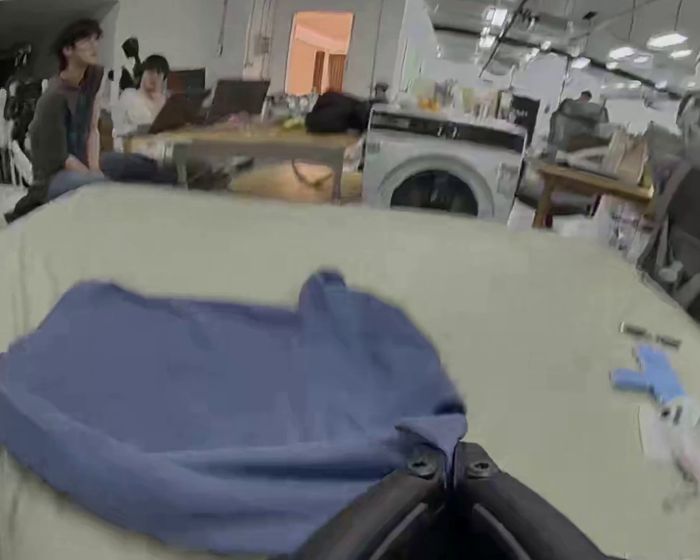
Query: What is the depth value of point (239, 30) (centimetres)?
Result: 491.7 centimetres
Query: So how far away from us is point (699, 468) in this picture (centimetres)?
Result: 22.2 centimetres
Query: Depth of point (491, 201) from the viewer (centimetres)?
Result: 124.9 centimetres
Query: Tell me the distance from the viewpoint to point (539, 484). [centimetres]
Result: 27.0 centimetres
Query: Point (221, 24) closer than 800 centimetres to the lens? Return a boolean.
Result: True
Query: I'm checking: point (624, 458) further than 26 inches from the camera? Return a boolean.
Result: False
